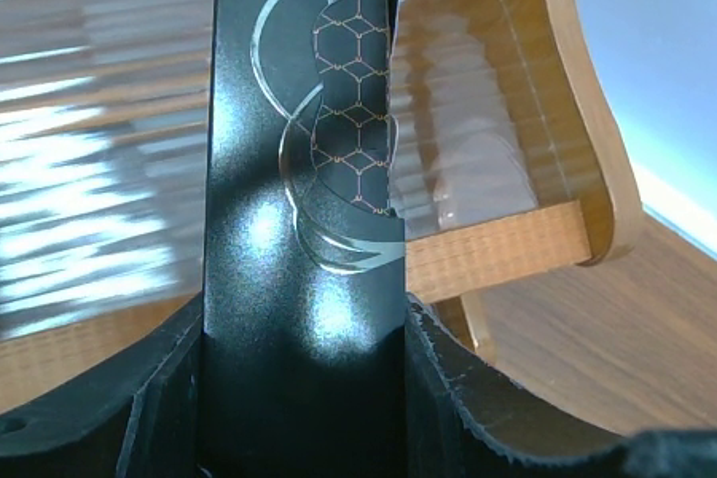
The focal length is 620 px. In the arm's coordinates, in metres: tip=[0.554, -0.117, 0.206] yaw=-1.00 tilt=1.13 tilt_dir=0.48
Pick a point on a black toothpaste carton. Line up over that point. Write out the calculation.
Black toothpaste carton: at (303, 187)
Where the gripper would land: (310, 308)
Offset right in the picture ≈ -0.006 m
Offset up in the picture ≈ 0.020 m
Picture right, in the arm's axes = (cos(yaw), sin(yaw)) = (cos(-1.00), sin(-1.00)) = (0.540, -0.841)
Picture up, in the arm's axes = (-sin(yaw), cos(yaw)) = (0.841, 0.540)
Move = offset right * picture right + offset up * picture up = -0.006 * (0.540, -0.841) + 0.020 * (0.841, 0.540) = (0.014, 0.016) m
Goal = tip + move = (0.554, -0.117) + (0.014, 0.016) = (0.568, -0.101) m
Distance to move = sqrt(0.014^2 + 0.016^2) = 0.021 m
Lined up before moving (within 0.02 m)? 0.021 >= 0.02, so no
